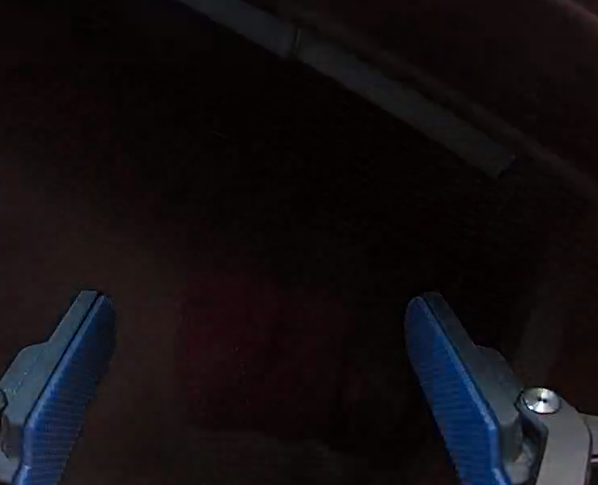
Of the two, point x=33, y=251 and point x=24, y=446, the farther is point x=33, y=251.
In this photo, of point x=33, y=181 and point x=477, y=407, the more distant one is point x=33, y=181.
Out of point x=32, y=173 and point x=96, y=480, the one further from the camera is point x=32, y=173.
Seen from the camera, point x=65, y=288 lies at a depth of 16.7 cm.
